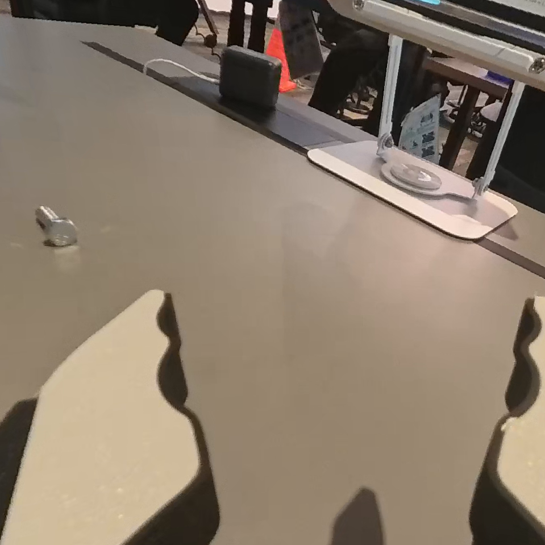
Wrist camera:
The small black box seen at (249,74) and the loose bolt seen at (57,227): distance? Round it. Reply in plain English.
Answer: Taking depth into account, the small black box seen at (249,74) and the loose bolt seen at (57,227) are 42 centimetres apart.
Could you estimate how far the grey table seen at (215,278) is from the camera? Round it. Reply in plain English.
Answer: Looking through the camera, the grey table seen at (215,278) is about 32 centimetres away.
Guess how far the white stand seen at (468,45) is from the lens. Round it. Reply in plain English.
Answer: The white stand seen at (468,45) has a depth from the camera of 41 centimetres.
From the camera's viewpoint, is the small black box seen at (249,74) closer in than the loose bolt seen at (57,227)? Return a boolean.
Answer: False
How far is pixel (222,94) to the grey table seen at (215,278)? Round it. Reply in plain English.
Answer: In the real scene, pixel (222,94) and the grey table seen at (215,278) are separated by 44 centimetres, point to point.
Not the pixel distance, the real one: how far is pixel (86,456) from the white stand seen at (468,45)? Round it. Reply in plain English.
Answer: In the real scene, pixel (86,456) and the white stand seen at (468,45) are separated by 45 centimetres, point to point.
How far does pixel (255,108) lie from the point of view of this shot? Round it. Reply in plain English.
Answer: In this image, the depth of pixel (255,108) is roughly 67 centimetres.
